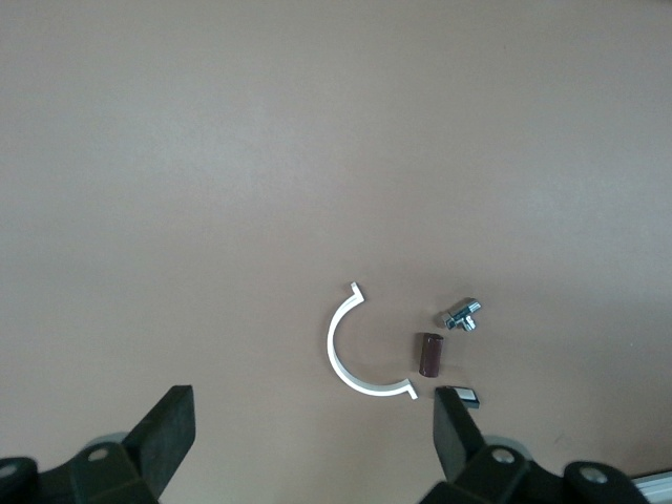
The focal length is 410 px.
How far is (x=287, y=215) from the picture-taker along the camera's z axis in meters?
0.61

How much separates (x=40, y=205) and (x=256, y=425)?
0.48 metres

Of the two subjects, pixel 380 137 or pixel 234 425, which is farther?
pixel 234 425

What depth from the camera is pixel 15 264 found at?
2.082 feet

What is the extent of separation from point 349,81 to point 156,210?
0.35m

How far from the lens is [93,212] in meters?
0.62

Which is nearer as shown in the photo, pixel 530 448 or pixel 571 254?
pixel 571 254

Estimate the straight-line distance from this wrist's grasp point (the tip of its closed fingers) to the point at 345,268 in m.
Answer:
0.46

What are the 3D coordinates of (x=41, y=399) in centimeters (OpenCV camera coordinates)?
(-48.9, 23.5, 66.1)

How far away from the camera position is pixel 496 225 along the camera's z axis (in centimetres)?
60.4

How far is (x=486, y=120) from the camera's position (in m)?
0.59

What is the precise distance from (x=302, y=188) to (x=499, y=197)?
0.953 feet

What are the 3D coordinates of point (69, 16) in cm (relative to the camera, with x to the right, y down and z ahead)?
(-39.1, -34.9, 58.6)

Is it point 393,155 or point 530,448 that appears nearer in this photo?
point 393,155

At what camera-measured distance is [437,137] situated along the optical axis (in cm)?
59.1

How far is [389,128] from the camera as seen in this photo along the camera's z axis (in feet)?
1.94

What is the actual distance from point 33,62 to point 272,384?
601 mm

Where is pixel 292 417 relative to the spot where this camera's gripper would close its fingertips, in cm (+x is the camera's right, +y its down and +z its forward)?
(-6.5, 19.6, 48.7)

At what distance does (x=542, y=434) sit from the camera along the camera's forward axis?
642 mm

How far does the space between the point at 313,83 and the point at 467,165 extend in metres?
0.25

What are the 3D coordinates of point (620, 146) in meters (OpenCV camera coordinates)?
(0.406, -0.159, 0.583)

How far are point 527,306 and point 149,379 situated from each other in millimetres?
606

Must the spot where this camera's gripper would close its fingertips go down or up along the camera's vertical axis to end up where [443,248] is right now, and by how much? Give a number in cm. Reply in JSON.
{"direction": "up", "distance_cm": 7.5}

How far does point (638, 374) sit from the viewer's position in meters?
0.62

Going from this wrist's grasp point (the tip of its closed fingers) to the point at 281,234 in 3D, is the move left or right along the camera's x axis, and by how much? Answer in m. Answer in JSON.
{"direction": "left", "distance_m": 0.076}
